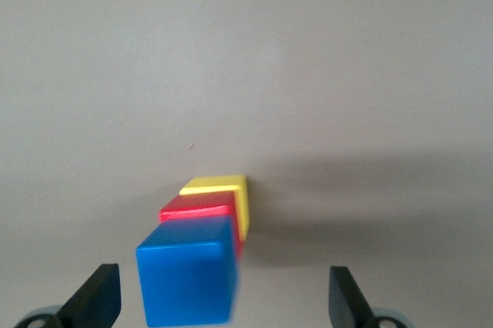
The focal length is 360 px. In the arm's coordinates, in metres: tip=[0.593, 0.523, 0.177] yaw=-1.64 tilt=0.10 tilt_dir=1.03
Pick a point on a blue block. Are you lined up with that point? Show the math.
Blue block: pixel (188, 272)
Going straight down, the gripper lands at: (255, 195)
Error right in the picture: about -0.025 m
Error up in the picture: about -0.008 m
Picture right, in the arm's axes = (cos(yaw), sin(yaw)) = (cos(-1.64), sin(-1.64)) = (-0.069, -0.998)
Picture up, in the arm's axes = (-sin(yaw), cos(yaw)) = (0.998, -0.069)
Move = error right * picture right + error up * picture up = -0.025 * (-0.069, -0.998) + (-0.008) * (0.998, -0.069) = (-0.006, 0.026) m
Target = tip + move = (0.593, 0.523) + (-0.006, 0.026) = (0.587, 0.549) m
Length of the move = sqrt((-0.006)^2 + 0.026^2) = 0.027 m
Lined up (within 0.02 m)? 0.027 >= 0.02, so no
